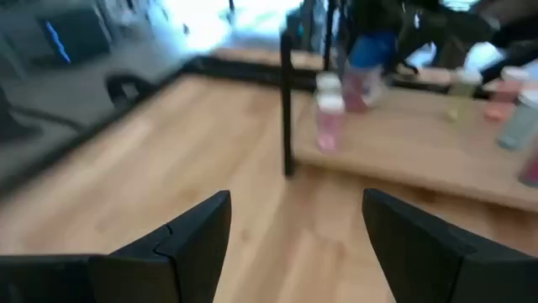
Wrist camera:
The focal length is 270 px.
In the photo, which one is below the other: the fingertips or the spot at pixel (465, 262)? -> the spot at pixel (465, 262)
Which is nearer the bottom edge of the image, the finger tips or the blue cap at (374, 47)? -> the finger tips
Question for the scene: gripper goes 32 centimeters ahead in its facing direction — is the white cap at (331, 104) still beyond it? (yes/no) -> no
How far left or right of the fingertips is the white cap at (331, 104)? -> 5.1 centimeters right
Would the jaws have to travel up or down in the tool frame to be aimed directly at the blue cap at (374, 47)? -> up
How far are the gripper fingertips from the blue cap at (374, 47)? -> 27.6 centimeters
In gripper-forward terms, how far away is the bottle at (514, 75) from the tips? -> 23.4 centimeters
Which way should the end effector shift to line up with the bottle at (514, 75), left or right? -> right
